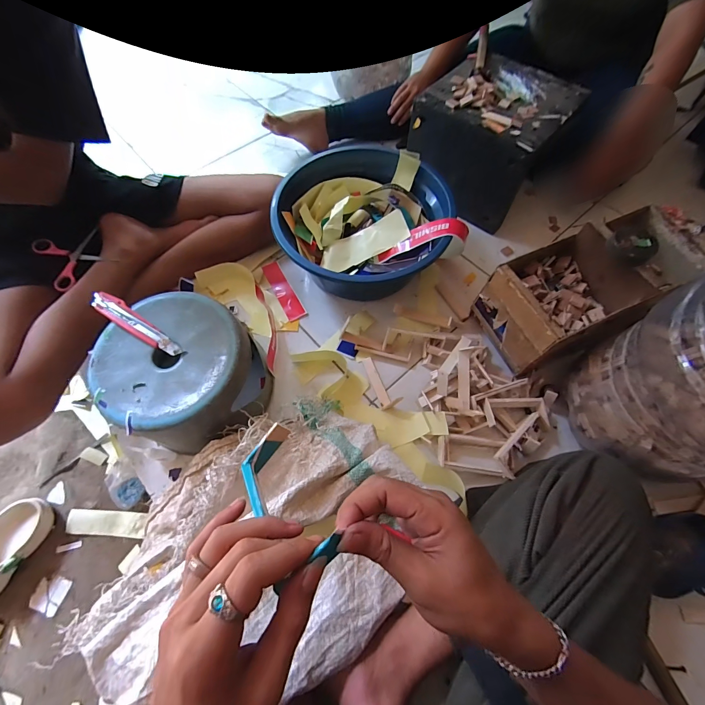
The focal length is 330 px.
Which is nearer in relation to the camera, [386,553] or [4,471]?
[386,553]

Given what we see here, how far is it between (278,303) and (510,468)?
548 millimetres

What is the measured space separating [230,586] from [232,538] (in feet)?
0.123

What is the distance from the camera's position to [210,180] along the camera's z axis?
2.291 feet

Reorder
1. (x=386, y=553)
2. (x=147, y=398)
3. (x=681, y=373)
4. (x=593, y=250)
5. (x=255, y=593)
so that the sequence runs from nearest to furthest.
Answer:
(x=255, y=593) → (x=386, y=553) → (x=681, y=373) → (x=147, y=398) → (x=593, y=250)

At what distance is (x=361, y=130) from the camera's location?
2.967ft

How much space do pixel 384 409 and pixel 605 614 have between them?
1.279ft

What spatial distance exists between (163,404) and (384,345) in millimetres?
390

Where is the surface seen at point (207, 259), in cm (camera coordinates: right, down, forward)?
(-31.6, -20.2, 72.4)

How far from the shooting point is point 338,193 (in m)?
0.744

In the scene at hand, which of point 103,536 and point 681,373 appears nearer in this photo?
point 681,373

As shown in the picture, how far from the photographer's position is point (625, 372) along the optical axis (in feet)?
1.542

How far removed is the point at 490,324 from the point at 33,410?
0.763m

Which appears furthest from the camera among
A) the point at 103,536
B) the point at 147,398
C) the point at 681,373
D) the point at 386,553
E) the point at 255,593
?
the point at 103,536

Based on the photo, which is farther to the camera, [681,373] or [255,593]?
[681,373]

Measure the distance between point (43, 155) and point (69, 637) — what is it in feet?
2.290

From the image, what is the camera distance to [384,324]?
0.704m

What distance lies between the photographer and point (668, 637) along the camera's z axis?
486mm

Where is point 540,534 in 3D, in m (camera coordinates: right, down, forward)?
(0.253, 0.245, 0.446)

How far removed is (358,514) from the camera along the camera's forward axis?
8.64 inches

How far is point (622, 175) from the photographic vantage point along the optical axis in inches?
28.79

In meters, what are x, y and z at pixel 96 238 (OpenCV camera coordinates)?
(-0.513, -0.228, 0.666)

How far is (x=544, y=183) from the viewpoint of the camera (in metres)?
0.784
